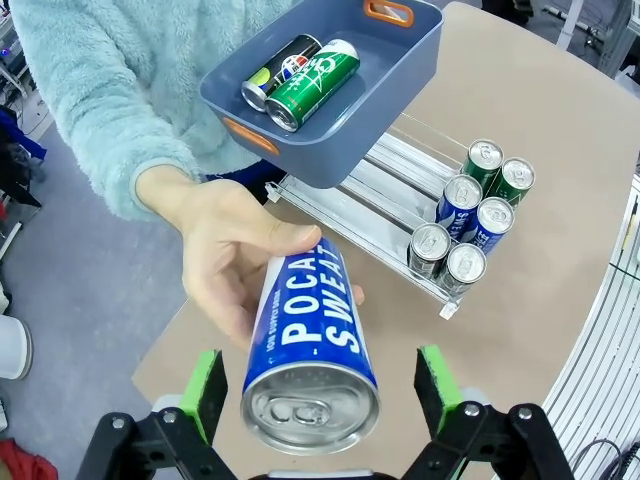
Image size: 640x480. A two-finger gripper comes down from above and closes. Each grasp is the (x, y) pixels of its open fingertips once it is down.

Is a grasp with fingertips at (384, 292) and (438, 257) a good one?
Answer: No

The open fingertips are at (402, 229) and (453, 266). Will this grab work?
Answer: No

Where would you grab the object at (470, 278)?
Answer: [[402, 266], [451, 230]]

